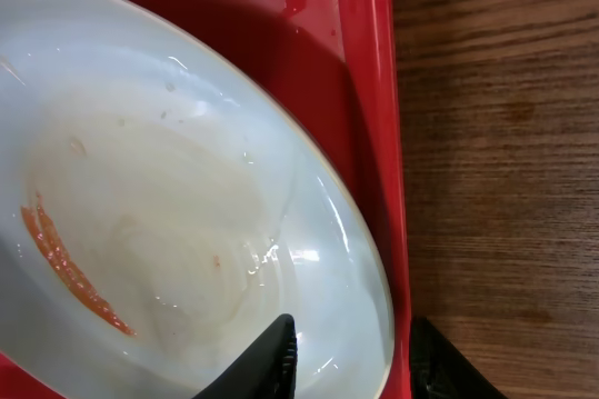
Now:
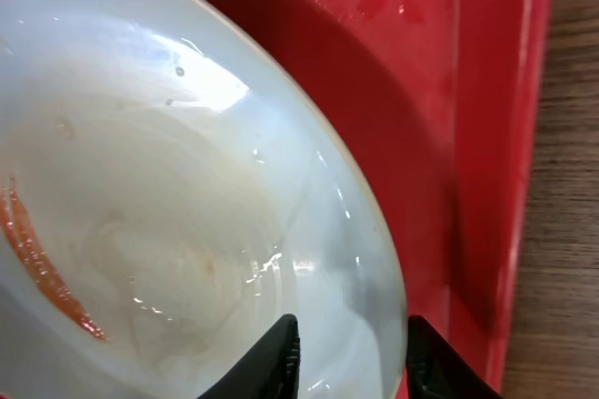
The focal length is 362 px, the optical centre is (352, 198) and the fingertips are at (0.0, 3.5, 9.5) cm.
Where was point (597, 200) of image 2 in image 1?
[489, 198]
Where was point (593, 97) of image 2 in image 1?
[472, 108]
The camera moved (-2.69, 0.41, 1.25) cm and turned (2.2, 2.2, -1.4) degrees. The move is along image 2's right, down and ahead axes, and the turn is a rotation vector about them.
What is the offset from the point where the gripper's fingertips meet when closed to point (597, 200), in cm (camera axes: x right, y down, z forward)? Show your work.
Match in image 1: (489, 198)
Lens distortion: small
Without the rotation = (489, 198) rotated by (-2.2, -2.2, 1.4) degrees = (473, 215)
Parallax in x = 473 - 597 = -124 px
Pixels from centre = 473 - 352 = 121 px
Depth = (focal length * move right - pixels from centre * move ahead) / parallax = (362 * (-2.69) - 121 * 1.25) / (-124) = (-973.78 - 151.25) / (-124) = -1125.03 / (-124) = 9.1 cm
Right of the camera = (x - centre x) * depth / focal length = (597 - 352) * 9.1 / 362 = 6.2 cm
Down from the camera = (y - centre y) * depth / focal length = (200 - 198) * 9.1 / 362 = 0.1 cm
Offset = (right, down, depth) - fingertips = (6.2, 0.1, 9.1) - (0.0, 3.5, 9.5) = (6.2, -3.4, -0.4) cm
If I closed now, would that point be between the fingertips? no
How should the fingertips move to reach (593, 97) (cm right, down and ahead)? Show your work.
Match in image 1: (472, 108)
Lens distortion: small
Without the rotation = (472, 108) rotated by (-2.2, -2.2, 1.4) degrees = (458, 126)
Parallax in x = 458 - 593 = -135 px
Pixels from centre = 458 - 352 = 106 px
Depth = (focal length * move right - pixels from centre * move ahead) / parallax = (362 * (-2.69) - 106 * 1.25) / (-135) = (-973.78 - 132.5) / (-135) = -1106.28 / (-135) = 8.2 cm
Right of the camera = (x - centre x) * depth / focal length = (593 - 352) * 8.2 / 362 = 5.5 cm
Down from the camera = (y - centre y) * depth / focal length = (97 - 198) * 8.2 / 362 = -2.3 cm
Offset = (right, down, depth) - fingertips = (5.5, -2.3, 8.2) - (0.0, 3.5, 9.5) = (5.5, -5.8, -1.3) cm
If I closed now, would that point be between the fingertips? no
